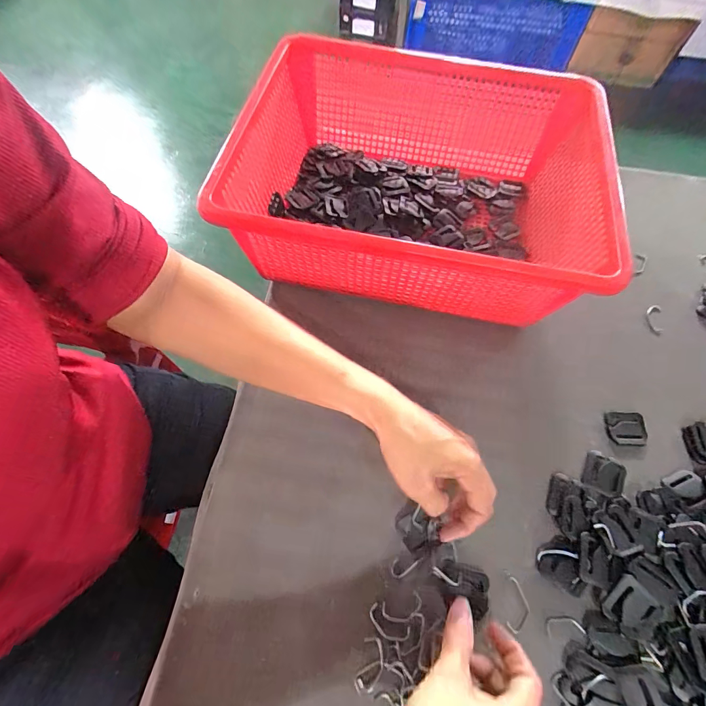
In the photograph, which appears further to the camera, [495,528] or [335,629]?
[495,528]

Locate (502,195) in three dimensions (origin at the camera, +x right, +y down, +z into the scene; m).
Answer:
(0.206, -0.217, 0.523)

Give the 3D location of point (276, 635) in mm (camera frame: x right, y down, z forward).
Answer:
(-61, 227, 305)

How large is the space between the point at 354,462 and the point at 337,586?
0.101 metres

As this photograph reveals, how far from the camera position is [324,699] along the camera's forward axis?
288 millimetres

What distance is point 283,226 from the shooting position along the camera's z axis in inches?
12.57

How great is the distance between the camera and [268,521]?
0.338 meters

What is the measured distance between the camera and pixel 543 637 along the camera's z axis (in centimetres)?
30.5

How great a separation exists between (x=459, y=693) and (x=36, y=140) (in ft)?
1.255

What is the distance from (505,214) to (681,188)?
33.7 centimetres

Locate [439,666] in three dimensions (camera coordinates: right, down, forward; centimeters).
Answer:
(5.4, 19.6, 23.7)

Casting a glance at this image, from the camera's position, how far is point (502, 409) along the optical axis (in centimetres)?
39.0

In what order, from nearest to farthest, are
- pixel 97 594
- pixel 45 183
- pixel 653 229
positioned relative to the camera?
pixel 45 183 → pixel 97 594 → pixel 653 229

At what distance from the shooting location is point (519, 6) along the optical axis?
208.5 centimetres

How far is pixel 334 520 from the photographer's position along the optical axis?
340 millimetres

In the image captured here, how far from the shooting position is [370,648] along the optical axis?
0.985 feet

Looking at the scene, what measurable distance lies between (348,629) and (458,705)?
110 mm

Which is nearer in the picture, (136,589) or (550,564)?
(550,564)

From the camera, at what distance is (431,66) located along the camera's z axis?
0.449 m

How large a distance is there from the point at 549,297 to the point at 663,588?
260 mm

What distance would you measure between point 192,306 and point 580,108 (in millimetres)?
493

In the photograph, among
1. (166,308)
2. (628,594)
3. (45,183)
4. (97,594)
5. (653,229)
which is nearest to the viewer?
(45,183)
